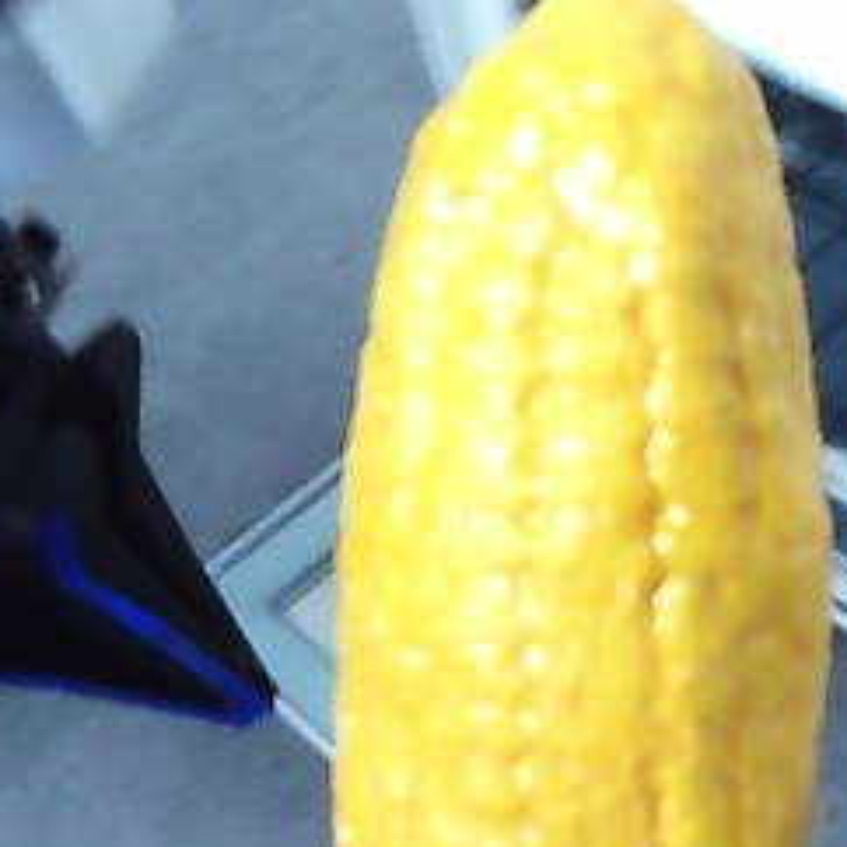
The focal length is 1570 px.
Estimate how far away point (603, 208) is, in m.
0.10
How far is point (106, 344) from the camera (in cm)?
33.3
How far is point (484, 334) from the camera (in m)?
0.10
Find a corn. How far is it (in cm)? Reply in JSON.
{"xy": [568, 691], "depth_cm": 9.8}
